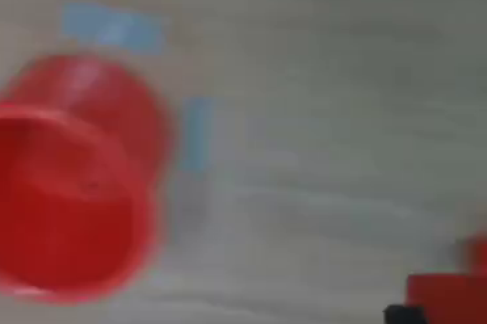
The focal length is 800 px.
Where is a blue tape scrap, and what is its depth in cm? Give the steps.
Location: (95, 24)
Edge pixels: (62, 18), (163, 38)
Apparent size = sqrt((163 - 62)^2 + (38 - 18)^2) = 103 px
True size: about 4.6 cm
Distance = focal length * true size / apparent size = 800 * 4.6 / 103 = 35.7 cm
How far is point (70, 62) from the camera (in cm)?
36.5
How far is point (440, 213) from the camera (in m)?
0.402
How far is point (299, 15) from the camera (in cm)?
36.1
